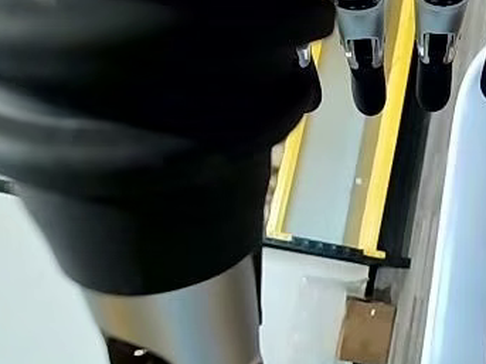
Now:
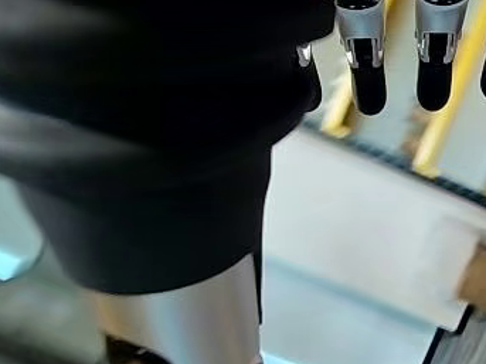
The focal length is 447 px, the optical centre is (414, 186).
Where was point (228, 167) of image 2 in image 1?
on the gripper
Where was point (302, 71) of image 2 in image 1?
on the gripper
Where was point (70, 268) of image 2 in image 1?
on the gripper
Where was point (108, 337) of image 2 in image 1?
on the gripper
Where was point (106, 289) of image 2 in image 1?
on the gripper
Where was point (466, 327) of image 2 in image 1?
out of view
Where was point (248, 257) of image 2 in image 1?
on the gripper
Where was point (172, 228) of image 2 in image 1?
on the gripper
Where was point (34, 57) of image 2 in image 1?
on the gripper
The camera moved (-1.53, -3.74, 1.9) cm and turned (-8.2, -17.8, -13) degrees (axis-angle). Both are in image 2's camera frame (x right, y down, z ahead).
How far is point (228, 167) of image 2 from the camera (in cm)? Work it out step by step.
Same point in image 1: it moves with the camera, so can't triangulate
Depth ≈ 6.2 cm
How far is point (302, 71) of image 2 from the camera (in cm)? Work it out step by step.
Same point in image 1: it moves with the camera, so can't triangulate
Depth ≈ 6.5 cm
